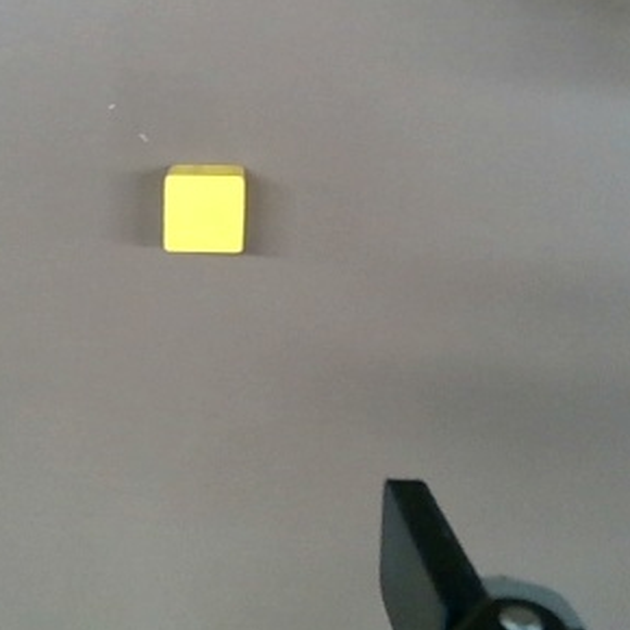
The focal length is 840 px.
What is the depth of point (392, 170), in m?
0.570
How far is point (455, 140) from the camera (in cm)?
56.4
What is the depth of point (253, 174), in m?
0.575
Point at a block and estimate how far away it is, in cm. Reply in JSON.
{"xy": [205, 211], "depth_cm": 52.3}
